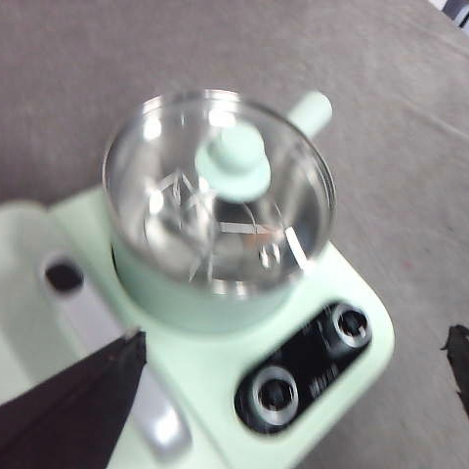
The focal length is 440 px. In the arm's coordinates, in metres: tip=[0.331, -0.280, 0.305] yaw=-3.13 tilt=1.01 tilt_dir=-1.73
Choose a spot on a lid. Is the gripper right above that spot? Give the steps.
Lid: at (219, 190)
Where the gripper would land: (222, 460)
Offset right in the picture ≈ -0.025 m
Offset up in the picture ≈ 0.136 m
Picture right, in the arm's axes = (cos(yaw), sin(yaw)) = (cos(-3.13), sin(-3.13)) = (-1.000, -0.012)
Picture up, in the arm's axes = (-sin(yaw), cos(yaw)) = (0.012, -1.000)
Move = offset right × picture right + offset up × picture up = -0.025 × (-1.000, -0.012) + 0.136 × (0.012, -1.000) = (0.027, -0.136) m
Target = tip + move = (0.331, -0.280) + (0.027, -0.136) = (0.358, -0.416) m
Distance to move = √(0.027² + (-0.136)²) = 0.139 m
Lined up (within 0.02 m)? 0.139 ≥ 0.02, so no
